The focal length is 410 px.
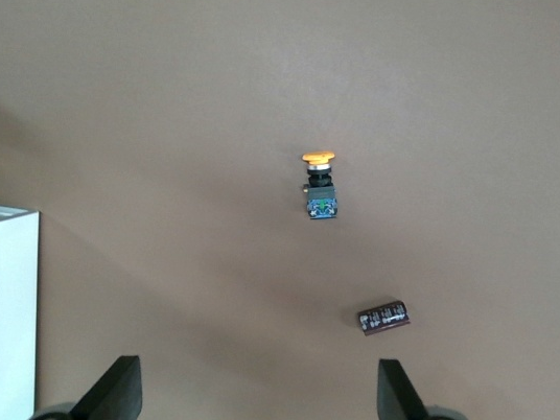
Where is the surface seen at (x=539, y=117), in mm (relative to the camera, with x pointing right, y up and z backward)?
(312, 111, -478)

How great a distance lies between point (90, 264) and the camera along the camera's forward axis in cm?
56.6

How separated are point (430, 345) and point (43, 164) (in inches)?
22.77

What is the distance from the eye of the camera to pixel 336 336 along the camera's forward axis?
552 millimetres

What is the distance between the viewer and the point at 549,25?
18.11 inches

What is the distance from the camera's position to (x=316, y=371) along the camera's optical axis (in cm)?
56.4

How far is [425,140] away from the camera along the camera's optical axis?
19.50 inches

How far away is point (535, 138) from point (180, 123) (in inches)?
17.29

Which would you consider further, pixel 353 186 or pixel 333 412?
pixel 333 412

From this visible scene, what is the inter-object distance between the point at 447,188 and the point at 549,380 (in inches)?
12.13

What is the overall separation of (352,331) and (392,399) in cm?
44.2

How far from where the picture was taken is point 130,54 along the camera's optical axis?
20.11 inches

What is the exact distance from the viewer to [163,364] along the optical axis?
0.58m

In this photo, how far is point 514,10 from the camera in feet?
1.51

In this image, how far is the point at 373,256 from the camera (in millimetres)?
527

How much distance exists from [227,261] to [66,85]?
1.007 feet

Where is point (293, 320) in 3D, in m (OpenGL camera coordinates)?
(0.018, -0.152, -0.553)

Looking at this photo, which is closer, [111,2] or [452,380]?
[111,2]

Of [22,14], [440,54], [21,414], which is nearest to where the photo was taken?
[440,54]

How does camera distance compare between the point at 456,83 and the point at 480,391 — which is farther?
the point at 480,391

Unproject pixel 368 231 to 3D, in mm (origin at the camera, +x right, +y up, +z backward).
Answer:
(115, -28, -522)

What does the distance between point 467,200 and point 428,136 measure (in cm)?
9.5

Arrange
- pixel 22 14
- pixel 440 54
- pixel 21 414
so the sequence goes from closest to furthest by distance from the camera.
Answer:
pixel 440 54, pixel 22 14, pixel 21 414
